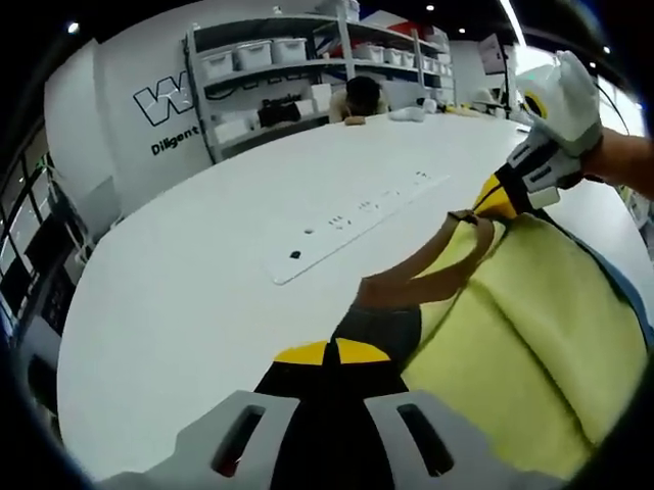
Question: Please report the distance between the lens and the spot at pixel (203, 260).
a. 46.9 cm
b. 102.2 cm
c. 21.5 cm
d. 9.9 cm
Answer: c

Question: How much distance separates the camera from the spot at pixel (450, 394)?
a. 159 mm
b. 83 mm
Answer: b

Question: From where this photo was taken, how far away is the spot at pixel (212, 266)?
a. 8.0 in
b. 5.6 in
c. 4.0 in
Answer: a

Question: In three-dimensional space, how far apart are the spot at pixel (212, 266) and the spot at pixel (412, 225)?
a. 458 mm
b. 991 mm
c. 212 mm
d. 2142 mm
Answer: c

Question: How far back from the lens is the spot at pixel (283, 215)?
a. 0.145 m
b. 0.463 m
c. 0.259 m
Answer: c

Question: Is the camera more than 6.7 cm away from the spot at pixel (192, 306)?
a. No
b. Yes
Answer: b

